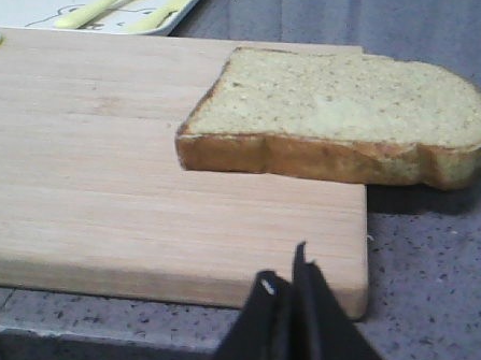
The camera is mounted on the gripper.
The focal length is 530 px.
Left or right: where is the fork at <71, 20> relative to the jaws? left
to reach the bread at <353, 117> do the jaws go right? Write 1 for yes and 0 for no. 1
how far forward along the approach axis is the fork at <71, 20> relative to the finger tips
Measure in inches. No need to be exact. 14in
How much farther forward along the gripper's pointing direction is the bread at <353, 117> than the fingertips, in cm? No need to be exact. 14cm
